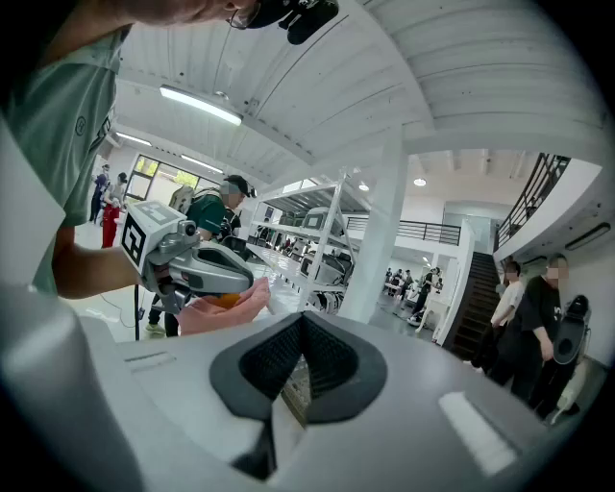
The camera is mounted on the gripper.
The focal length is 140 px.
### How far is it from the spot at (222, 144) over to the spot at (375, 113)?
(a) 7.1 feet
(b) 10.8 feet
(b)

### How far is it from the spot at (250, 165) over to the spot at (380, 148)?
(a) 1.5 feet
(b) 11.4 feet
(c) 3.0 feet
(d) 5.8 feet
(b)

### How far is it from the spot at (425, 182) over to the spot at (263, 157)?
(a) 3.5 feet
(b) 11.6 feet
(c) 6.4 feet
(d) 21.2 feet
(d)

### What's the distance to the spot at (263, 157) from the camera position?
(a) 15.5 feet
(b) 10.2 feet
(b)

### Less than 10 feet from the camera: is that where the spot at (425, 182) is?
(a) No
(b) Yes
(a)

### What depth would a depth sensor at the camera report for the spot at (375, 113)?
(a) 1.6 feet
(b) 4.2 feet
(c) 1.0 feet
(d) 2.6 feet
(b)

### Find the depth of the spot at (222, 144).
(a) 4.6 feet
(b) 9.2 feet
(b)

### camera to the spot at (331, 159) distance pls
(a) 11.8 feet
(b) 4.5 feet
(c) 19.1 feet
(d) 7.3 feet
(d)

